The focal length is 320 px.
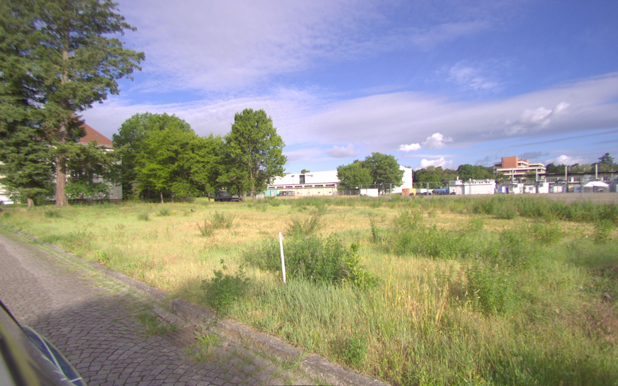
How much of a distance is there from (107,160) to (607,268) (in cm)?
3877

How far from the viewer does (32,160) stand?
110 ft

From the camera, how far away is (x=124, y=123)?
6424 centimetres

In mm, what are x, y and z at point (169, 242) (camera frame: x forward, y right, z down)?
(9688, -4070, 1474)

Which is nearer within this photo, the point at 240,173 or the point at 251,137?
the point at 240,173

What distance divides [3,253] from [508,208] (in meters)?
17.1

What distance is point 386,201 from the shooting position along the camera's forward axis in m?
28.0

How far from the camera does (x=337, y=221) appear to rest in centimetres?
1510

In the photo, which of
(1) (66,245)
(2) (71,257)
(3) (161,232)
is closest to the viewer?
(2) (71,257)

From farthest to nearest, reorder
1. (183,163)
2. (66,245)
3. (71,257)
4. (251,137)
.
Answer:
(183,163), (251,137), (66,245), (71,257)

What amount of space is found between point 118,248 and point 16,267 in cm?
195

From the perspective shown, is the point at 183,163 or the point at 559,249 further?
the point at 183,163

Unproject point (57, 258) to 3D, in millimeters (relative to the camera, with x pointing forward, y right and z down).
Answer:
(8286, -6361, 1666)

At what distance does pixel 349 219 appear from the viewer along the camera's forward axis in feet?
51.4

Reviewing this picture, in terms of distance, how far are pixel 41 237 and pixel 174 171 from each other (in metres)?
36.7

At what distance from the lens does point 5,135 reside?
3332 centimetres

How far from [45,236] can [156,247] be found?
5721 millimetres

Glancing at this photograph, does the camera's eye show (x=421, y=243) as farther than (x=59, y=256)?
No

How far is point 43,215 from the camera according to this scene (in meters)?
21.8

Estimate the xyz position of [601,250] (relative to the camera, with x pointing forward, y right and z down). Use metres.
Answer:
(6.10, 5.65, 1.08)

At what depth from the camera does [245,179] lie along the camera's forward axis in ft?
122

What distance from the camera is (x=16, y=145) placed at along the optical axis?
127 feet

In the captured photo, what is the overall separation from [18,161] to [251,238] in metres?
34.6
